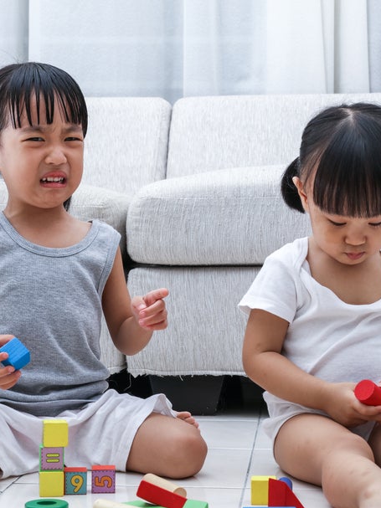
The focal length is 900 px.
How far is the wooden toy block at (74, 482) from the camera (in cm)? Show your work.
Edges: (75, 467), (75, 494)
Actual size ≈ 3.5 cm
Apparent size = 494 - 467 = 27 px
Depth = focal length × actual size / apparent size = 900 × 3.5 / 27 = 116.7 cm
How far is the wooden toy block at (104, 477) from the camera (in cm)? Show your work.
Edges: (103, 465), (103, 493)
Actual size ≈ 3.6 cm
Apparent size = 493 - 465 = 28 px
Depth = focal length × actual size / apparent size = 900 × 3.6 / 28 = 115.7 cm
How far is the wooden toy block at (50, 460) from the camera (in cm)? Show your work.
Edges: (40, 459), (64, 459)
Actual size ≈ 3.0 cm
Apparent size = 64 - 40 = 24 px
Depth = focal length × actual size / apparent size = 900 × 3.0 / 24 = 112.5 cm
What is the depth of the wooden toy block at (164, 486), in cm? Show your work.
Edges: (143, 475), (186, 493)
Actual size ≈ 5.5 cm
Apparent size = √((186 - 143)² + (493 - 475)²) = 47 px
Depth = focal length × actual size / apparent size = 900 × 5.5 / 47 = 105.3 cm
